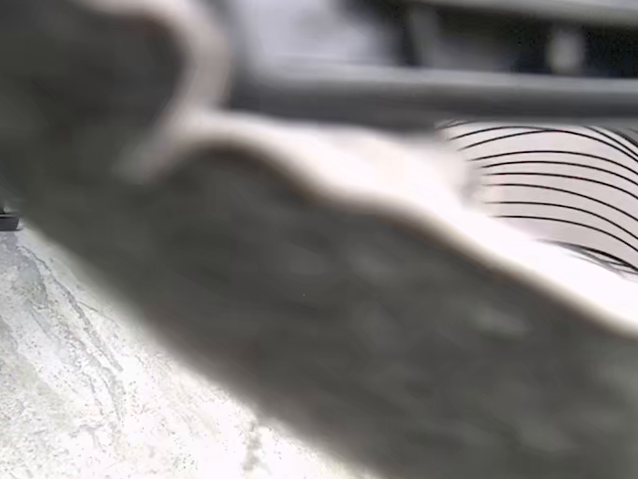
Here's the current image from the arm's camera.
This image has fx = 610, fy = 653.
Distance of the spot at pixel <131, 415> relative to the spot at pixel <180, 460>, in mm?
43 mm

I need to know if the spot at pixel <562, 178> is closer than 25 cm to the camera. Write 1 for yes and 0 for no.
0

